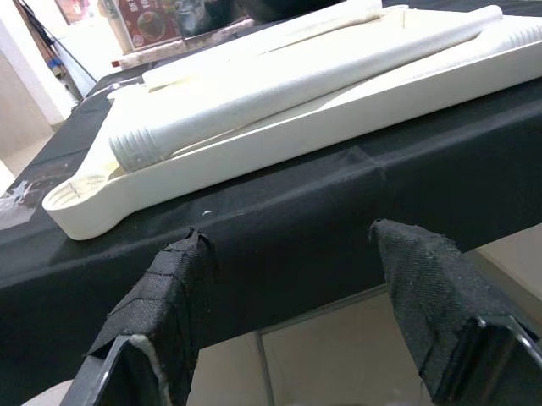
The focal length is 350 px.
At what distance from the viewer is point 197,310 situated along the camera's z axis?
86 millimetres

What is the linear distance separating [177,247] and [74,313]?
0.773 ft

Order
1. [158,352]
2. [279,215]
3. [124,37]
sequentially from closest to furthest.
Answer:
[158,352] < [279,215] < [124,37]

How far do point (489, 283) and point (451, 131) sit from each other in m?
0.25

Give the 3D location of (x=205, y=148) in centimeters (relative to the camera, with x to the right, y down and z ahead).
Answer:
(-5.5, -4.3, 27.4)

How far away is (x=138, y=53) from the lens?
116.9cm

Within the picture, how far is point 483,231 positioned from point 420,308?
26.7 cm

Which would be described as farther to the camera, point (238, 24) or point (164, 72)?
point (238, 24)

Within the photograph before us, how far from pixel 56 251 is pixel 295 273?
0.20m

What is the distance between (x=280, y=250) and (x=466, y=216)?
161mm

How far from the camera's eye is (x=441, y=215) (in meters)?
0.28

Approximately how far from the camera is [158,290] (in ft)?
0.23

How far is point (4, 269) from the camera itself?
285mm

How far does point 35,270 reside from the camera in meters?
0.27

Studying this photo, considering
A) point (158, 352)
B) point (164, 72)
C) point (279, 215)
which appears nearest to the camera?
point (158, 352)

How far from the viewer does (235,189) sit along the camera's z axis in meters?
0.29

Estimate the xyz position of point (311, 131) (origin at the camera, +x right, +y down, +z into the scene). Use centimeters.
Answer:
(3.0, -6.0, 28.8)

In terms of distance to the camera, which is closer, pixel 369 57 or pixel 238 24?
pixel 369 57

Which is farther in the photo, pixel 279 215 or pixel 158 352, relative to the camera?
pixel 279 215

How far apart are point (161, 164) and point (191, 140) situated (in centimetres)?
3.1

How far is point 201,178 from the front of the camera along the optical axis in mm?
286

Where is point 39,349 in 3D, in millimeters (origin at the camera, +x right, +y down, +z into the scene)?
(-193, 121, 280)

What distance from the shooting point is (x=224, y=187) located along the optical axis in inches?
11.51
